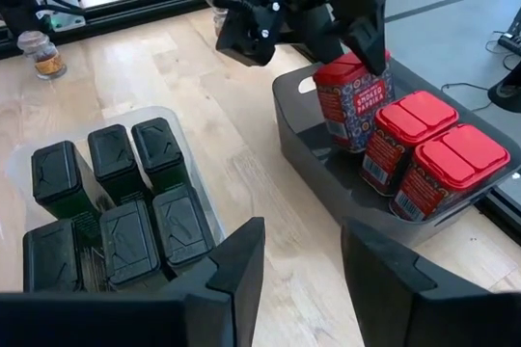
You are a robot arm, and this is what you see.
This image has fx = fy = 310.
Work out how far the gripper fingertips are from the red-topped tin at <354, 92>. In cm, please. Just the number.

19.4

How far in front of the end effector tip, along its axis, is the dark tray at <299, 106>? In cm, please. Just the number.

26.9

Does the hand's line of travel pass the dark tray at <299, 106> at a distance of 5 cm or less?

Yes.

